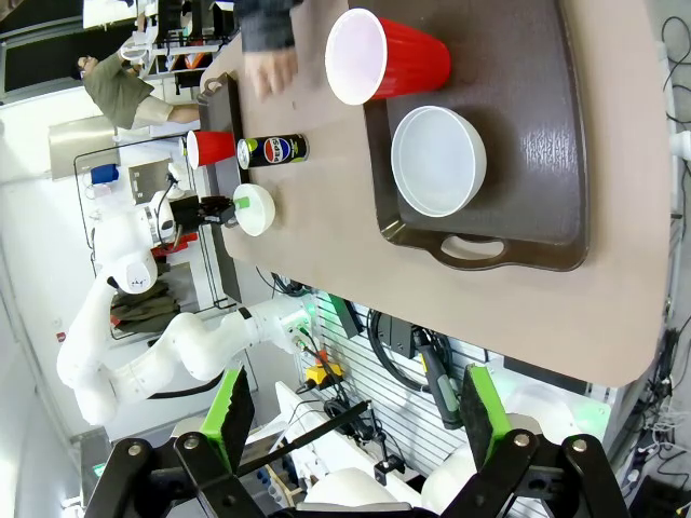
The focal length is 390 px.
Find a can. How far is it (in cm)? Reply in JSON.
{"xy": [260, 151], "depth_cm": 61.3}
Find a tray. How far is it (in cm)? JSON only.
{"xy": [512, 83], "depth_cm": 33.1}
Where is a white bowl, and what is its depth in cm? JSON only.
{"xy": [437, 148], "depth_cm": 41.8}
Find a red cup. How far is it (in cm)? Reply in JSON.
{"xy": [363, 58], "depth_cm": 35.9}
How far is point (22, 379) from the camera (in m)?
2.732
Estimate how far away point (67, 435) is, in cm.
341.1
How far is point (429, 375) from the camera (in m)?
0.719
